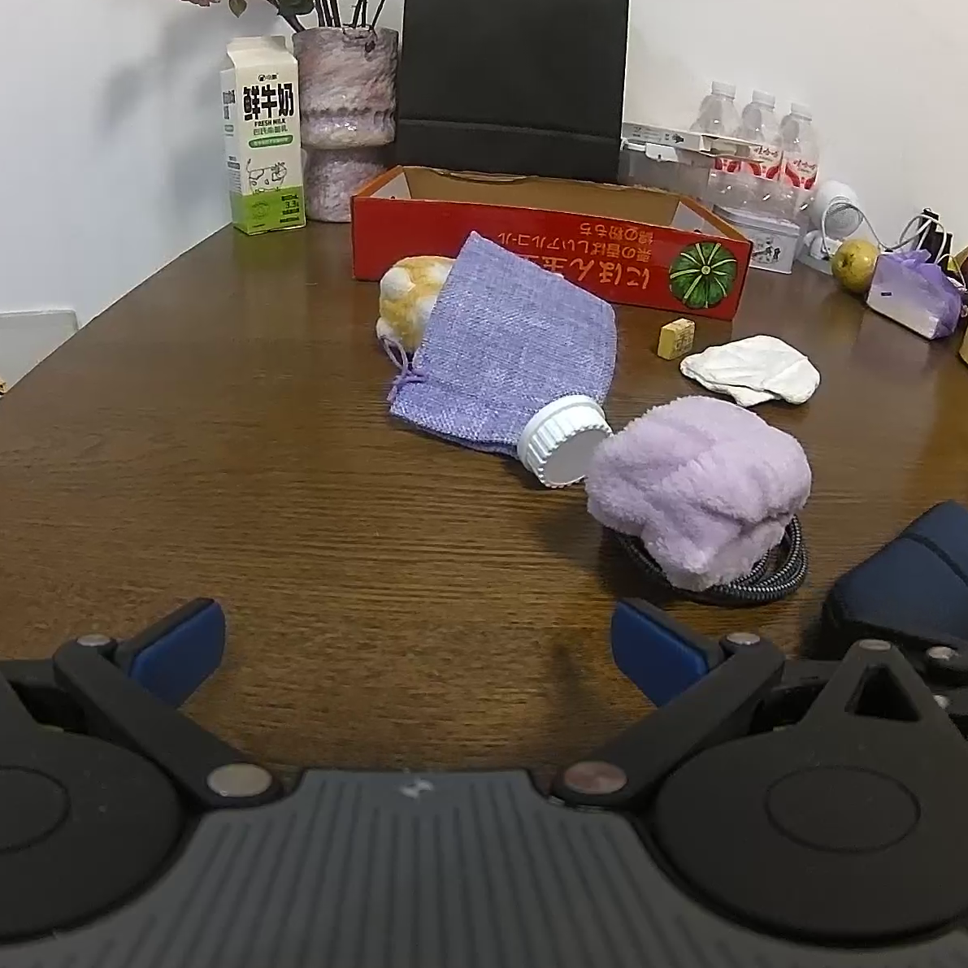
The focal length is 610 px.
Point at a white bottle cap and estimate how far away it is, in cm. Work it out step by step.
Pixel: (559, 442)
Edges: (532, 473), (599, 406)
Span in pixels = √((599 − 532)² + (473 − 406)²) = 95 px
Physical span ≈ 3.9 cm
Distance = focal length × physical span ÷ span in pixels = 610 × 3.9 ÷ 95 = 25.0 cm
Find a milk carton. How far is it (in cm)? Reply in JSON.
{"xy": [261, 86], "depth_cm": 54.9}
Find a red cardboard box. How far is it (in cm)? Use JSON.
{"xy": [627, 244], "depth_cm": 43.1}
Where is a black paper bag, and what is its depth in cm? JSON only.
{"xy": [514, 57], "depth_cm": 55.7}
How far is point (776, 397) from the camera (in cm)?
32.4
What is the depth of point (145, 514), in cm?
23.6
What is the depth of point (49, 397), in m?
0.32
